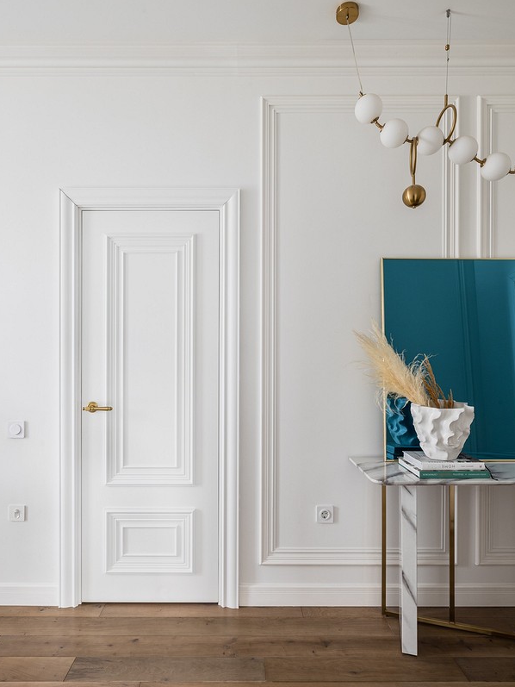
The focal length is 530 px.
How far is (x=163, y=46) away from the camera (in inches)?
102

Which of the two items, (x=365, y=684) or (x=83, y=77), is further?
(x=83, y=77)

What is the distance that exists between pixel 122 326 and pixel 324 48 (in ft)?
5.53

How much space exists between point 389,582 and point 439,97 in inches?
95.2

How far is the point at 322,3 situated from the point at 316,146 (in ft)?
1.96

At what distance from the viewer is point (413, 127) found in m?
2.64

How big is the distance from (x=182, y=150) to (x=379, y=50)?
1080mm

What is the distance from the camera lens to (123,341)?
2668 mm

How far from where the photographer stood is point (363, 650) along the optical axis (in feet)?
7.42

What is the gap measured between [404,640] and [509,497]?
2.99 feet

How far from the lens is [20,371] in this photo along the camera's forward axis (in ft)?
8.74

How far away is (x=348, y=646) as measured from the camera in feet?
7.53

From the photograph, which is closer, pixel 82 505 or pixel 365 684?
pixel 365 684

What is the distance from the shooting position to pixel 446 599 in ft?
8.68

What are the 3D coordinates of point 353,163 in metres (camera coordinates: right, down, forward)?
(0.48, -0.89, 2.64)

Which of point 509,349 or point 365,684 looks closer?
point 365,684

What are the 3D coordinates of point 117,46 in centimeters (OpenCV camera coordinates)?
(-68, -145, 259)

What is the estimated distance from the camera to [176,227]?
8.68ft

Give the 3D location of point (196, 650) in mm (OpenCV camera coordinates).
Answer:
(-257, 1299, 2255)

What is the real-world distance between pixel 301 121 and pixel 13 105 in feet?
4.71

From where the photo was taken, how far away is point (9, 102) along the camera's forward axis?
264 cm
